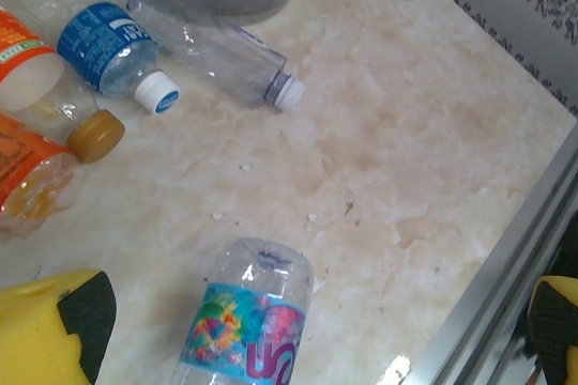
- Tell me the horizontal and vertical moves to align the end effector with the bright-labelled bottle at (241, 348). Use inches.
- left by 1.8 in; down by 5.4 in
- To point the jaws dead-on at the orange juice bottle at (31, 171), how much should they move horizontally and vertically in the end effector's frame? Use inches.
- left by 6.9 in; down by 2.2 in
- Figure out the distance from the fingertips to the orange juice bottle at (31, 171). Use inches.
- 9.2 in
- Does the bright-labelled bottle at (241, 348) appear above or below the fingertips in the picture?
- below
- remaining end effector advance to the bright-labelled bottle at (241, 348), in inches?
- 3.6 in
